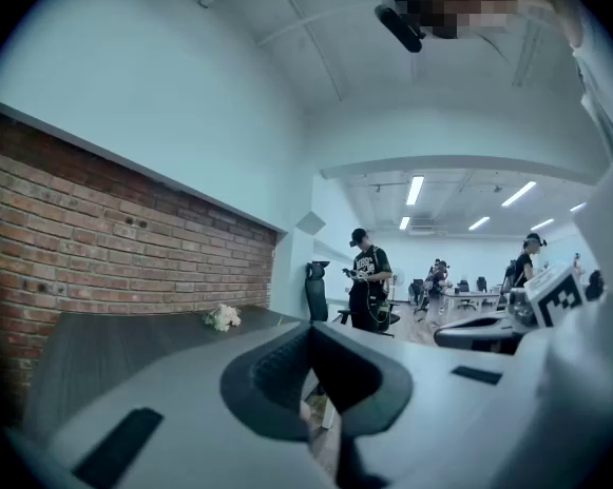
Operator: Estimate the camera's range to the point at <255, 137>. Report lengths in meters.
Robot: 1.05
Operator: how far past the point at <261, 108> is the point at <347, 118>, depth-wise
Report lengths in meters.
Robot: 0.42
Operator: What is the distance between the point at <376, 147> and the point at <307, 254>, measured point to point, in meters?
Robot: 1.25
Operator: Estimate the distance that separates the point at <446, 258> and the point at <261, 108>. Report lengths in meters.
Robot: 5.50
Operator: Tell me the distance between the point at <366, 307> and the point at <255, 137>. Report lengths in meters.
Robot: 1.81
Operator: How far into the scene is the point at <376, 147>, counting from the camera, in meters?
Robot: 1.28
